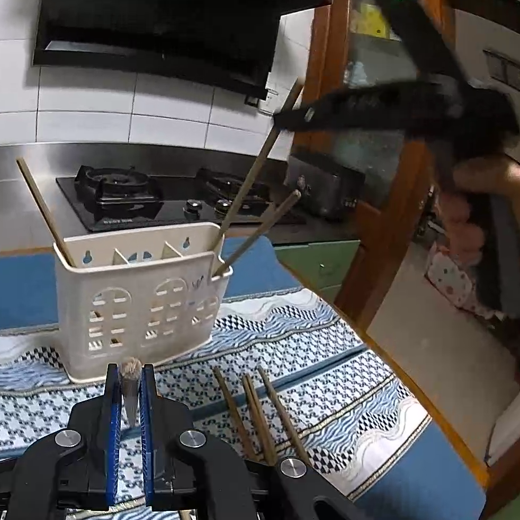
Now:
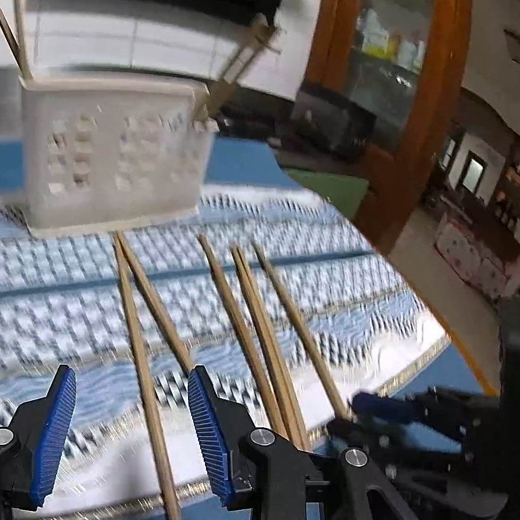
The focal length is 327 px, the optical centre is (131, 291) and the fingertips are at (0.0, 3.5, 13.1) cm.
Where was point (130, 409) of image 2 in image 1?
out of view
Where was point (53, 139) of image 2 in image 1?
[93, 312]
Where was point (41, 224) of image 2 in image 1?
[82, 376]
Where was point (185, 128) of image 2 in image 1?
[205, 283]
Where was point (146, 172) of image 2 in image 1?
[172, 325]
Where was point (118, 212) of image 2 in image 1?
[146, 356]
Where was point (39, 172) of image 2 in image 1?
[80, 338]
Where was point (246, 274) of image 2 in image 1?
[255, 404]
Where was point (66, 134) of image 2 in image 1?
[105, 308]
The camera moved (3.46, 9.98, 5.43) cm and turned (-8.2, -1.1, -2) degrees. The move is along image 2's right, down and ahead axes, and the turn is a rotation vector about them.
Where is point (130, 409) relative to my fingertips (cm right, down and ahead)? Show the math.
Same point in image 1: out of view, so can't triangulate
Estimated depth ≈ 19.0 cm
Right of the camera ≈ -0.1 cm
Down from the camera ≈ 7.2 cm
Offset = (right, down, depth) - fingertips = (-0.1, 7.2, 19.0) - (0.0, 3.5, 13.1) = (-0.1, 3.7, 5.9) cm
Between the fingers? no
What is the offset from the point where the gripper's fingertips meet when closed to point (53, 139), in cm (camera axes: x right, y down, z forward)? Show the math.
Same point in image 1: (93, 312)
Lens distortion: too large to triangulate
Estimated depth ≈ 24.0 cm
Right of the camera ≈ -6.4 cm
Down from the camera ≈ -12.4 cm
Offset = (right, down, depth) - fingertips = (-6.4, -12.4, 24.0) - (0.0, 3.5, 13.1) = (-6.4, -15.9, 10.9) cm
Between the fingers? no
